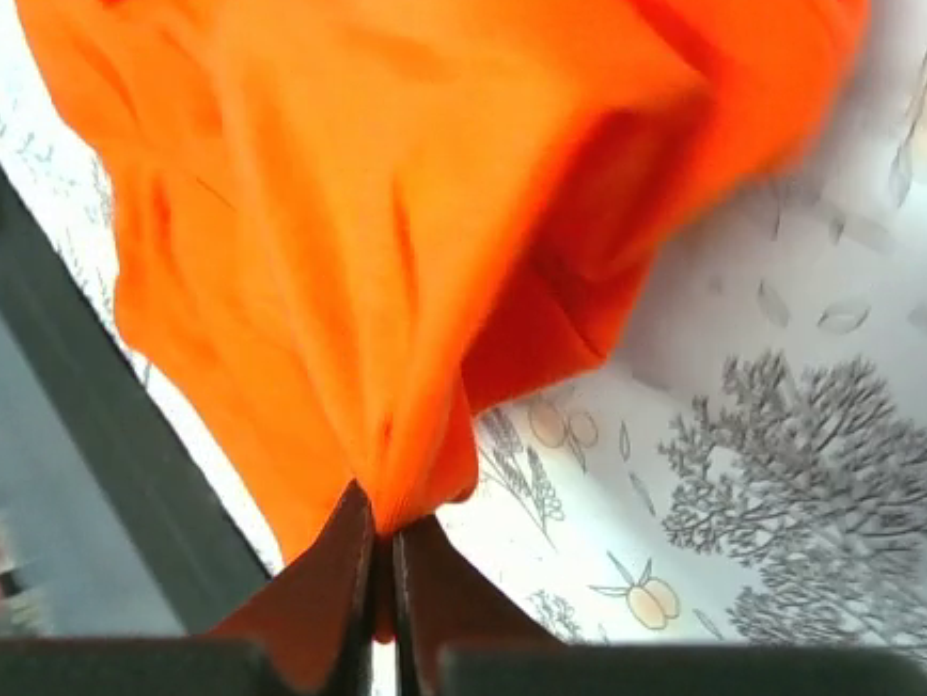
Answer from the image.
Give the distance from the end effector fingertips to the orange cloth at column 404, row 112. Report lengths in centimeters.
7
